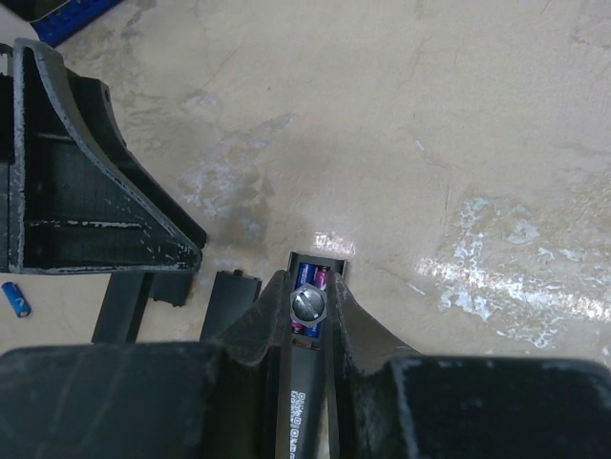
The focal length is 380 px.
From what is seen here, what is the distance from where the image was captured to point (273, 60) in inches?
12.72

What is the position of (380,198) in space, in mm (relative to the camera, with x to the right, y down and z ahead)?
(47, -26, 261)

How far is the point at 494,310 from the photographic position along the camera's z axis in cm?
22.0

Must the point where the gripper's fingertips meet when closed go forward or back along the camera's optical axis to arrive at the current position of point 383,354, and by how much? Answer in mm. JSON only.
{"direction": "back", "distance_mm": 77}

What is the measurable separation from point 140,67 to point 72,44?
0.422 ft

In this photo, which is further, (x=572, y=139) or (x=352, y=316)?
(x=572, y=139)

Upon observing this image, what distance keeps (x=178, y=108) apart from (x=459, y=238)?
0.900 ft

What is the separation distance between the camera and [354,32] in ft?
0.986

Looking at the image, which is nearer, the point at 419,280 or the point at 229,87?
the point at 419,280

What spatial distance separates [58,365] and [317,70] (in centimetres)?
30.9

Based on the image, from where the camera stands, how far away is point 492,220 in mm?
232

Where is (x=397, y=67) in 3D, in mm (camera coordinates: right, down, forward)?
(63, -126, 280)

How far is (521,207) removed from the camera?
228 mm

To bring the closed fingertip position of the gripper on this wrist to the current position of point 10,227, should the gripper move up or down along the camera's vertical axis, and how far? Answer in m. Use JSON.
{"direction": "up", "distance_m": 0.021}

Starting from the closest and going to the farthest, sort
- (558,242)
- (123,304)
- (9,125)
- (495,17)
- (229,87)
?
(9,125) < (558,242) < (495,17) < (123,304) < (229,87)

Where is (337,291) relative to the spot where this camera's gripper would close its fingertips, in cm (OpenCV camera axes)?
(0.9, -0.1, -3.2)

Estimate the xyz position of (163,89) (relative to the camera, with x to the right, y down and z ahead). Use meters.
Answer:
(-0.145, -0.142, 0.363)

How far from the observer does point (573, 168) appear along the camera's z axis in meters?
0.223

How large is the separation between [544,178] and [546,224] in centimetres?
2.9

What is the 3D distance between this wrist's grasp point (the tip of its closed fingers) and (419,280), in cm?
11.4

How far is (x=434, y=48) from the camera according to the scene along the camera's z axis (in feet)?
0.895

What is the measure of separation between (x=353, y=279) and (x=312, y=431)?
0.097 meters

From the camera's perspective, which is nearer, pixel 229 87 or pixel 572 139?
pixel 572 139

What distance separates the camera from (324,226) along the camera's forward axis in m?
0.270

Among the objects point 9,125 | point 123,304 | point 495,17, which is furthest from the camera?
point 123,304

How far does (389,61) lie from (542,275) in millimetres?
185

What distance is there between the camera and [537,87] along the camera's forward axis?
0.241m
